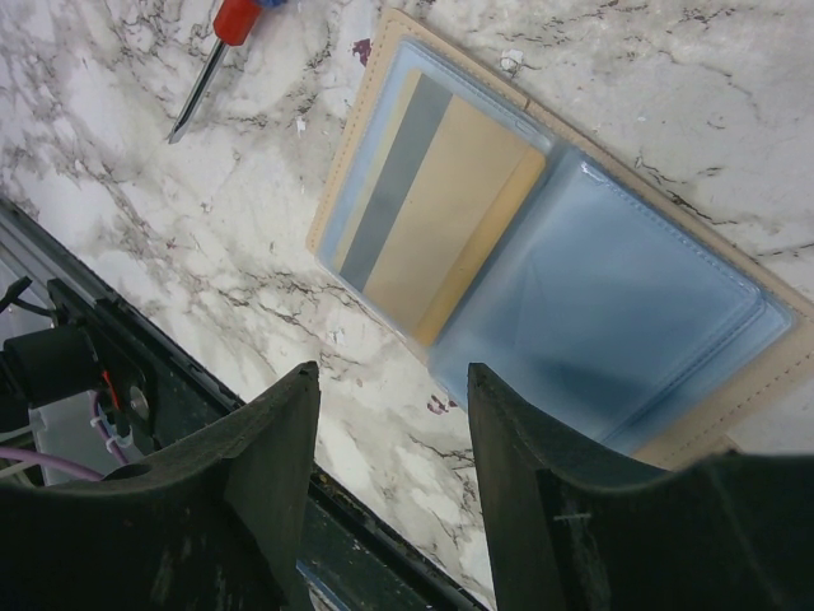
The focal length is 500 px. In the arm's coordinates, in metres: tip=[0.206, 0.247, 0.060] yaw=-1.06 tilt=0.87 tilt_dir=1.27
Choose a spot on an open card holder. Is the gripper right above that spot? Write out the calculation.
Open card holder: at (611, 293)
Where the gripper would land: (464, 339)
Error right in the picture ~ 0.050 m
Error up in the picture ~ 0.025 m
Picture right, in the arm's axes = (cos(yaw), sin(yaw)) = (cos(-1.06), sin(-1.06)) = (0.489, -0.872)
Picture up, in the arm's axes = (-sin(yaw), cos(yaw)) = (0.872, 0.489)
Move = error right * picture right + error up * picture up = 0.050 * (0.489, -0.872) + 0.025 * (0.872, 0.489) = (0.046, -0.031) m
Goal = tip + move = (0.206, 0.247) + (0.046, -0.031) = (0.252, 0.216) m
Distance to move = sqrt(0.046**2 + (-0.031)**2) = 0.055 m
Lined up (within 0.02 m)? 0.055 >= 0.02, so no
